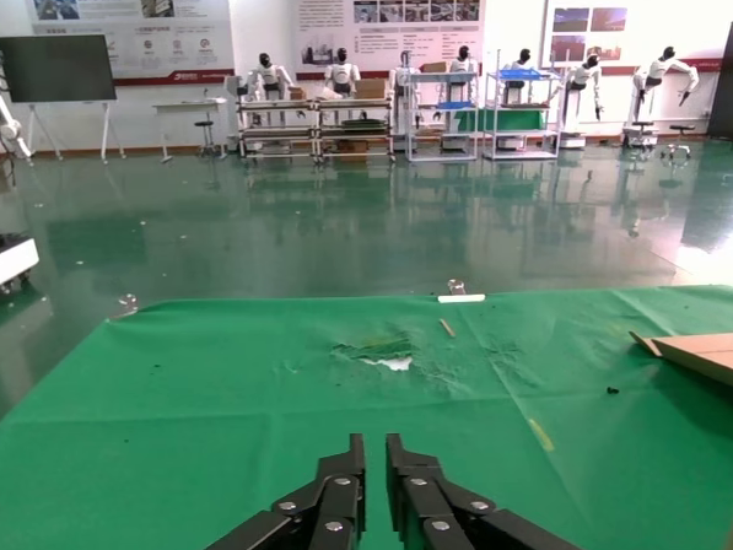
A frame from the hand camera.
depth check: the glossy green polished floor at pixel (341, 244) vs the spot at (252, 41), which is farther Answer: spot at (252, 41)
What's the 3D distance the spot at (230, 197) to the spot at (685, 495)? I need it in centimetres. Leave out the unit. Answer: 390
Compute the depth of the spot at (100, 27) in camera coordinates. I need it in centimetres. Leave out the unit. Answer: 498
